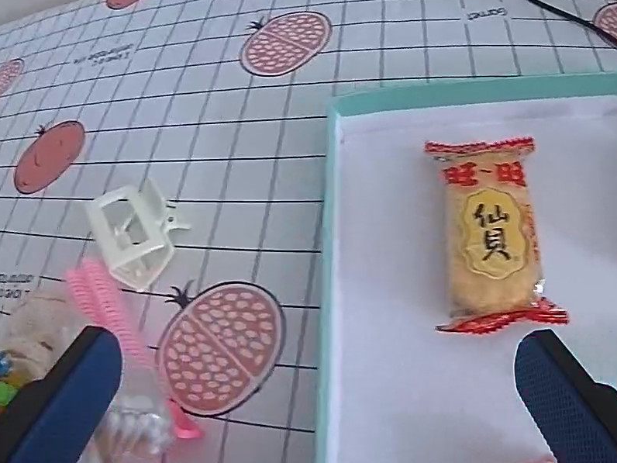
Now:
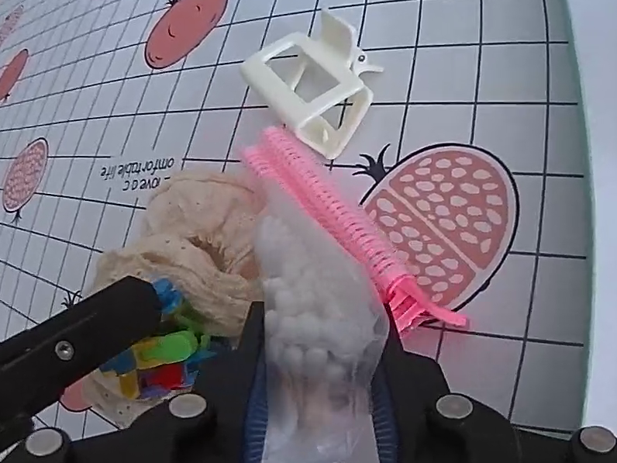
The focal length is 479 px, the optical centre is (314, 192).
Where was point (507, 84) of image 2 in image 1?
[285, 235]
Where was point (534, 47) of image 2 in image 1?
[310, 205]
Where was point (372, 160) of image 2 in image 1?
[179, 292]
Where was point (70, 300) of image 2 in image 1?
out of view
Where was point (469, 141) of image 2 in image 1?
[251, 280]
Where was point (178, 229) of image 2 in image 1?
[32, 333]
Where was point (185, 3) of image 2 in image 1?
[51, 136]
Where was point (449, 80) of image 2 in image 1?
[241, 230]
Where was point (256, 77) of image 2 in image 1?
[93, 221]
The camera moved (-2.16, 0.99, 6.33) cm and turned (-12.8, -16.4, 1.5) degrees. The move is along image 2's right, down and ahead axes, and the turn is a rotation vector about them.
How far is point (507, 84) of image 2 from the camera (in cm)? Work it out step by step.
Match in image 1: (285, 235)
Lens distortion: too large to triangulate
Estimated depth ≈ 17.6 cm
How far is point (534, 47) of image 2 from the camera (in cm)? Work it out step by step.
Match in image 1: (310, 205)
Lens distortion: too large to triangulate
Estimated depth ≈ 17.5 cm
